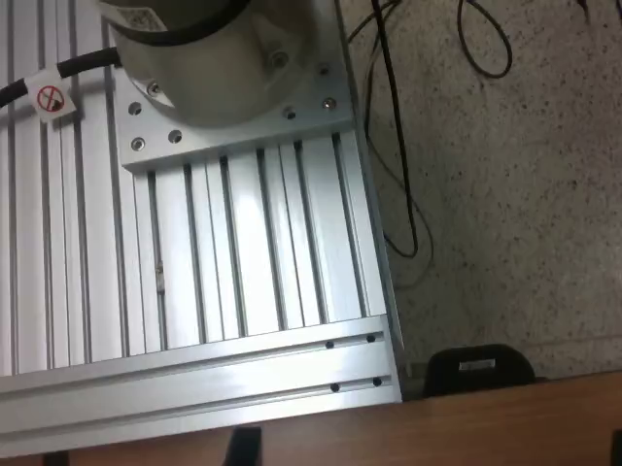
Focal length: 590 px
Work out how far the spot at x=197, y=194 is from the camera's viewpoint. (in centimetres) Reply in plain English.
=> From the viewpoint of this photo, the spot at x=197, y=194 is 46.9 cm away.
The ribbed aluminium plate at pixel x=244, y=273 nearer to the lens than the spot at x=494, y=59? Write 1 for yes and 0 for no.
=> 1
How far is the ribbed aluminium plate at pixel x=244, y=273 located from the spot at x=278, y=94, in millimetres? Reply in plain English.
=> The distance of the ribbed aluminium plate at pixel x=244, y=273 from the spot at x=278, y=94 is about 136 mm.
